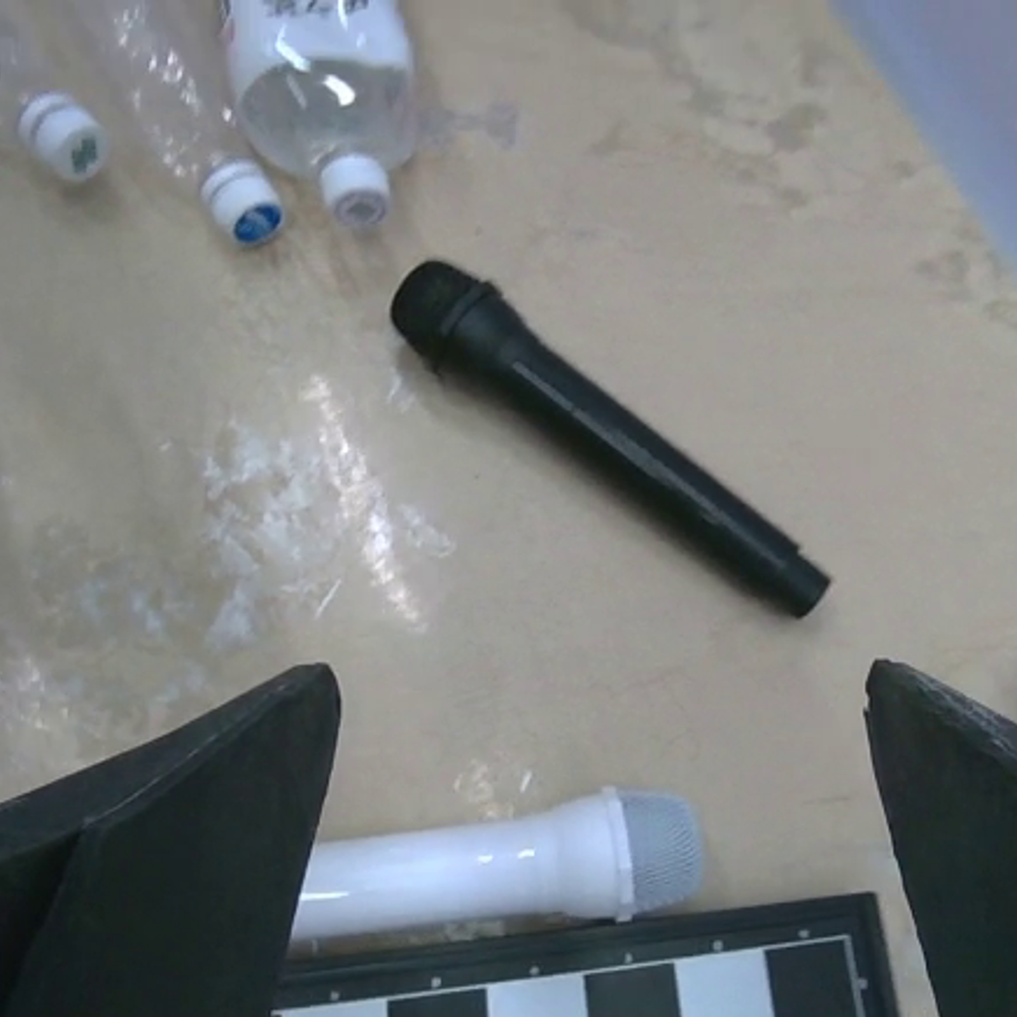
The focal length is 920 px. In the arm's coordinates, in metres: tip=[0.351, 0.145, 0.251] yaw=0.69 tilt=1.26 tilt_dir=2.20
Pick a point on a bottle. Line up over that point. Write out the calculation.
Bottle: at (318, 68)
Where the gripper would land: (497, 828)
Gap right in the image ≈ -0.096 m
Gap up in the image ≈ 0.317 m
Image right, in the arm's axes = (cos(yaw), sin(yaw)) = (cos(0.69), sin(0.69)) = (0.771, 0.637)
Image up, in the arm's axes = (-sin(yaw), cos(yaw)) = (-0.637, 0.771)
Move = gap right · image right + gap up · image up = -0.096 · (0.771, 0.637) + 0.317 · (-0.637, 0.771) = (-0.276, 0.183) m
Goal = tip + move = (0.351, 0.145) + (-0.276, 0.183) = (0.075, 0.328) m
Distance to move = √((-0.276)² + 0.183²) = 0.331 m
Already lined up (within 0.02 m)? 0.331 ≥ 0.02, so no
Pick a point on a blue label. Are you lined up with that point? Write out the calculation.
Blue label: at (260, 222)
Where the gripper would land: (497, 828)
Gap right in the image ≈ -0.122 m
Gap up in the image ≈ 0.269 m
Image right, in the arm's axes = (cos(yaw), sin(yaw)) = (cos(0.69), sin(0.69)) = (0.771, 0.637)
Image up, in the arm's axes = (-sin(yaw), cos(yaw)) = (-0.637, 0.771)
Move = gap right · image right + gap up · image up = -0.122 · (0.771, 0.637) + 0.269 · (-0.637, 0.771) = (-0.265, 0.130) m
Goal = tip + move = (0.351, 0.145) + (-0.265, 0.130) = (0.086, 0.275) m
Distance to move = √((-0.265)² + 0.130²) = 0.295 m
Lined up (within 0.02 m)? 0.295 ≥ 0.02, so no
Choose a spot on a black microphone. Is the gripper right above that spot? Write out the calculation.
Black microphone: at (453, 316)
Where the gripper would land: (497, 828)
Gap right in the image ≈ -0.030 m
Gap up in the image ≈ 0.212 m
Image right, in the arm's axes = (cos(yaw), sin(yaw)) = (cos(0.69), sin(0.69)) = (0.771, 0.637)
Image up, in the arm's axes = (-sin(yaw), cos(yaw)) = (-0.637, 0.771)
Move = gap right · image right + gap up · image up = -0.030 · (0.771, 0.637) + 0.212 · (-0.637, 0.771) = (-0.158, 0.144) m
Goal = tip + move = (0.351, 0.145) + (-0.158, 0.144) = (0.193, 0.289) m
Distance to move = √((-0.158)² + 0.144²) = 0.214 m
Lined up (within 0.02 m)? 0.214 ≥ 0.02, so no
